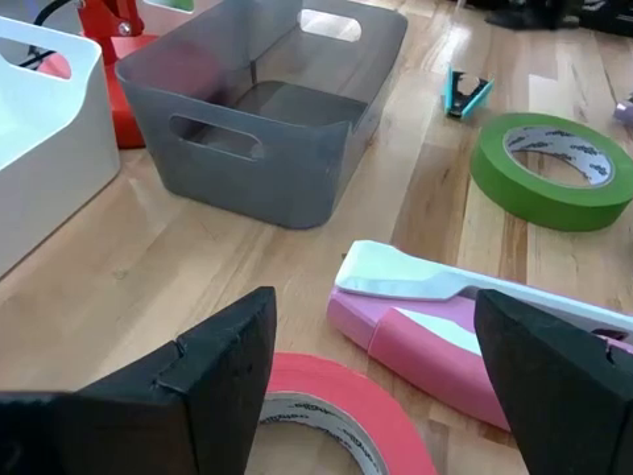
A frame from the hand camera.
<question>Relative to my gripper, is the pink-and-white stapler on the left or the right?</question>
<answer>right</answer>
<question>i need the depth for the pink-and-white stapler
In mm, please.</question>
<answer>206mm</answer>
